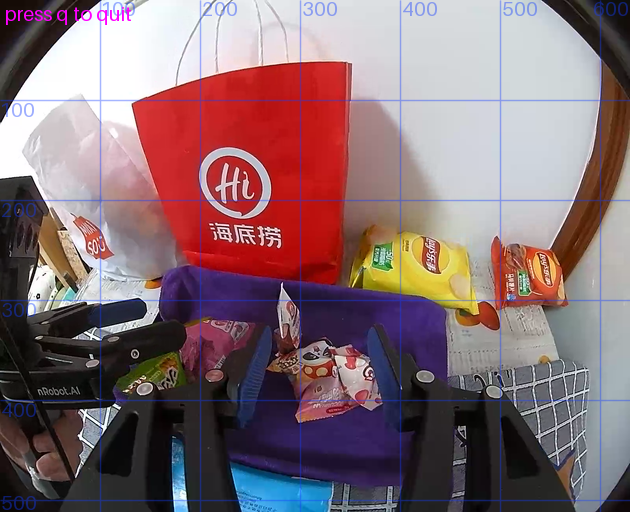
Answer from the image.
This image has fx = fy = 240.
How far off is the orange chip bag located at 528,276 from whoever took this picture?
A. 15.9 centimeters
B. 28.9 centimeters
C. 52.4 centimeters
B
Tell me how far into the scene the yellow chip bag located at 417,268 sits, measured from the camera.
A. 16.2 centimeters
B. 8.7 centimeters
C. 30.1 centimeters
C
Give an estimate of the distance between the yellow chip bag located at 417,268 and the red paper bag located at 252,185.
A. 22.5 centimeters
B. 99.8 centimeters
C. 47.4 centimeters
A
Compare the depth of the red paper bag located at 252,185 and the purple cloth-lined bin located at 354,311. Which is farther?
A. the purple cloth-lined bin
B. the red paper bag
A
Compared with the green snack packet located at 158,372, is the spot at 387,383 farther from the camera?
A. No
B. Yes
A
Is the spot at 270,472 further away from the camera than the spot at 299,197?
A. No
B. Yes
A
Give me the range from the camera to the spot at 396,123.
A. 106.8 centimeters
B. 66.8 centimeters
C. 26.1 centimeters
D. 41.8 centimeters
C
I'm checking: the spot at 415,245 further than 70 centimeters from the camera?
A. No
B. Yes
A
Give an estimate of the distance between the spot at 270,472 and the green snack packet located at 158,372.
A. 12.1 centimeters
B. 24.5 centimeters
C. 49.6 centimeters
A
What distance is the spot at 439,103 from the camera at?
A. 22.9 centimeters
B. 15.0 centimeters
A
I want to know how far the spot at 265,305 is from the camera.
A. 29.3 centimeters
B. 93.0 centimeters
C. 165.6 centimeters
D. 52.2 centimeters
A
